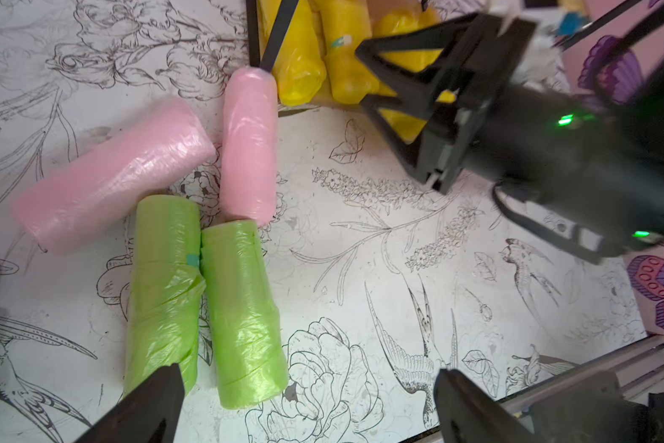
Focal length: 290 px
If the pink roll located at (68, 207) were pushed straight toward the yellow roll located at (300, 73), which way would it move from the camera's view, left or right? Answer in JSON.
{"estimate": "right"}
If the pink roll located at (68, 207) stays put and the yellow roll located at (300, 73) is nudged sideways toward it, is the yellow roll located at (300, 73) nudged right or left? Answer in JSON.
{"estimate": "left"}
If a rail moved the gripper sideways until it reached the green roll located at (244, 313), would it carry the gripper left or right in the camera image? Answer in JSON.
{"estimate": "left"}
